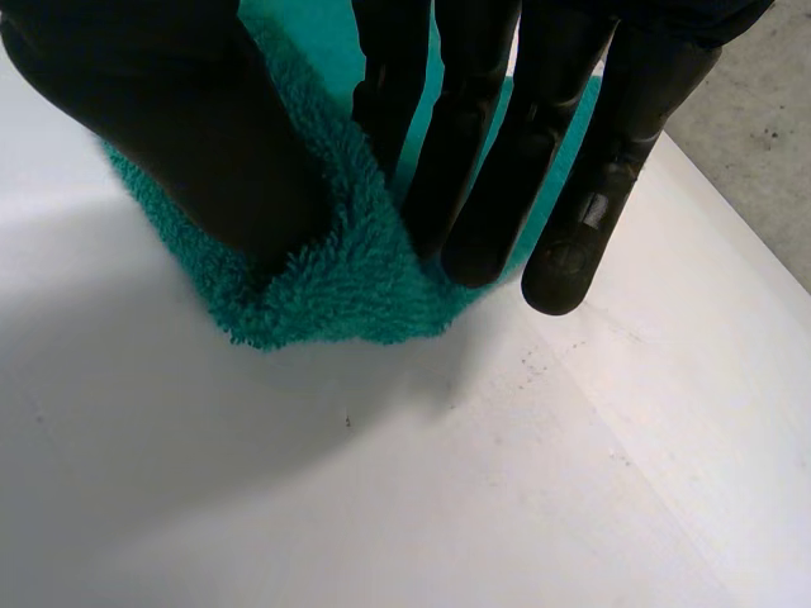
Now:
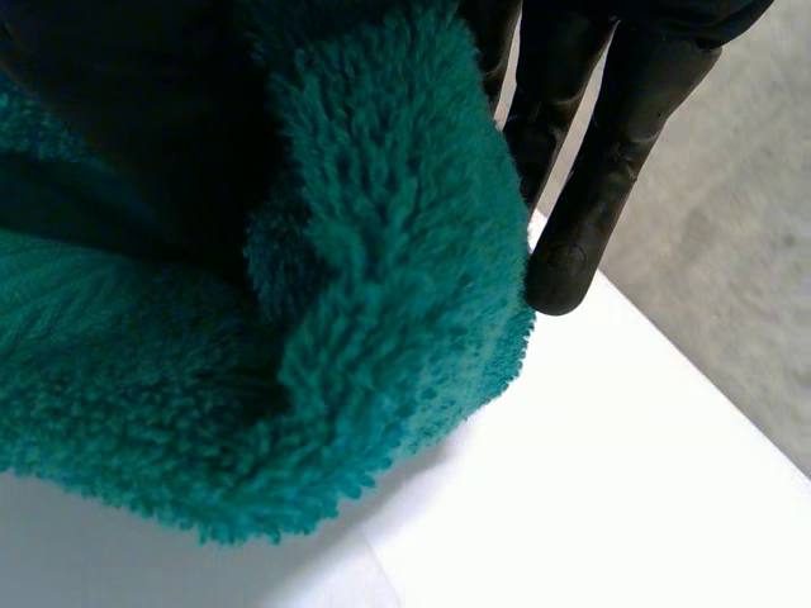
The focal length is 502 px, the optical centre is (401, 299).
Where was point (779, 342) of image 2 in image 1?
[745, 108]
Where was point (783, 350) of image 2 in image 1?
[747, 114]
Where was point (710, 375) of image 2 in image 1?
[681, 144]
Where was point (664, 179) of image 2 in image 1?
out of view
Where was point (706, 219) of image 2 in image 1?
out of view
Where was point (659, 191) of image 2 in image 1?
out of view
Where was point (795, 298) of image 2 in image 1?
[766, 63]
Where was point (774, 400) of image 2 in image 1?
[732, 161]
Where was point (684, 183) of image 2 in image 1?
out of view
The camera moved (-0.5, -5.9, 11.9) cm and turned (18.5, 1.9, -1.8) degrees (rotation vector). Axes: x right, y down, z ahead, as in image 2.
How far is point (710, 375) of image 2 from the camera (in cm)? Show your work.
In image 1: (681, 144)
Lens distortion: small
With the camera's turn undone = (681, 144) rotated by (-18.5, -1.9, 1.8) degrees = (651, 320)
Parallax in x = 651 - 710 = -59 px
Pixels from centre = 651 - 401 = 250 px
Depth = (focal length * move right - pixels from centre * move ahead) / parallax = (502 * (-0.5) - 250 * 11.9) / (-59) = (-251 - 2975) / (-59) = -3226 / (-59) = 54.7 cm
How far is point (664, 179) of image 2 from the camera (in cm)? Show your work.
In image 1: out of view, so can't triangulate
Depth ≈ 57.3 cm
